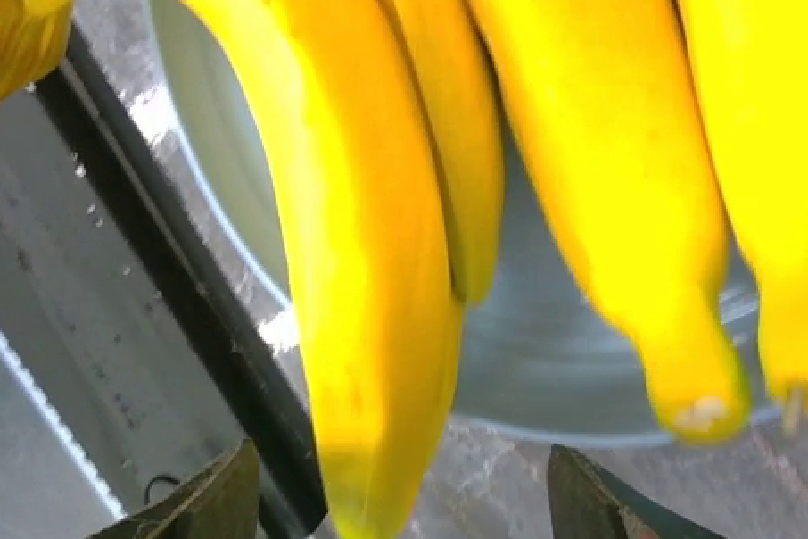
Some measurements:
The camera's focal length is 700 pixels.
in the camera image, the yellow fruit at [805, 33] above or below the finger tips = above
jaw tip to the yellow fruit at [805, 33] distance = 103 millimeters
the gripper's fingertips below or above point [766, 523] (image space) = above
